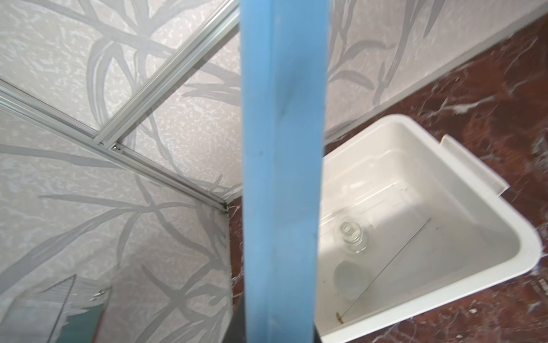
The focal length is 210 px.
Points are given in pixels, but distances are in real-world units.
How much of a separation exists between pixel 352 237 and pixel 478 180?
20.7 centimetres

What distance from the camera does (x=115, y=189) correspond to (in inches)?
19.35

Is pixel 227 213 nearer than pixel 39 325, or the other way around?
pixel 39 325

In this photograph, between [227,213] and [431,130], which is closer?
[431,130]

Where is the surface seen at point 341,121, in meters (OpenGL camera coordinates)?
(0.196, 0.136, -0.602)

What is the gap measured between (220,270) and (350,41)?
680 millimetres

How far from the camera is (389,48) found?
476 millimetres

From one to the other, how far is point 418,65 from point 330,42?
25.1 cm

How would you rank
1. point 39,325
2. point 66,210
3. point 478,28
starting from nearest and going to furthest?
point 39,325, point 66,210, point 478,28

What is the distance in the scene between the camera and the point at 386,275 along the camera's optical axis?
39.0 cm

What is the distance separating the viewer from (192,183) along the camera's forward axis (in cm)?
67.2

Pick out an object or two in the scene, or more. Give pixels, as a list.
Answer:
- small clear glass flask [352, 235]
- blue lid [283, 182]

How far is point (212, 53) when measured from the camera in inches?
16.40

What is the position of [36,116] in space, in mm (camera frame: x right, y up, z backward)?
(-468, 100, -405)

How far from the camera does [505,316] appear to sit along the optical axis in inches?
11.55

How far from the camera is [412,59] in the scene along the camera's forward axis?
1.653 feet

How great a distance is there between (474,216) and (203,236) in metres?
0.637

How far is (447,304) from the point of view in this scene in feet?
1.085
